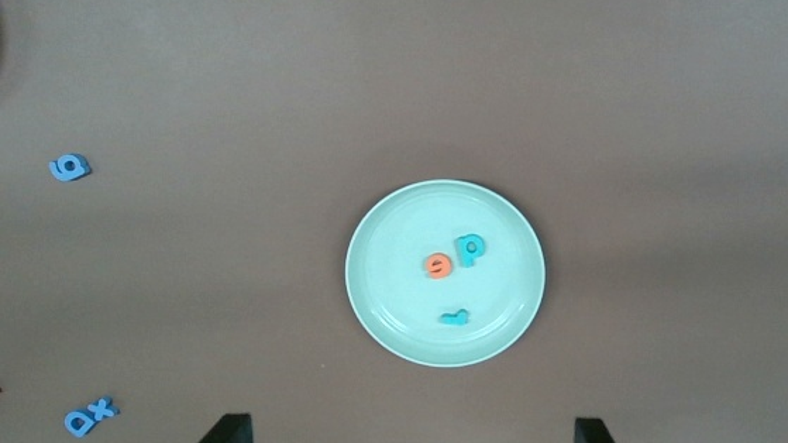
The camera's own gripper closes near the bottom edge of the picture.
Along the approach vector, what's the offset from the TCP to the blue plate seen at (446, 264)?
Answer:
Something like 0.394 m.
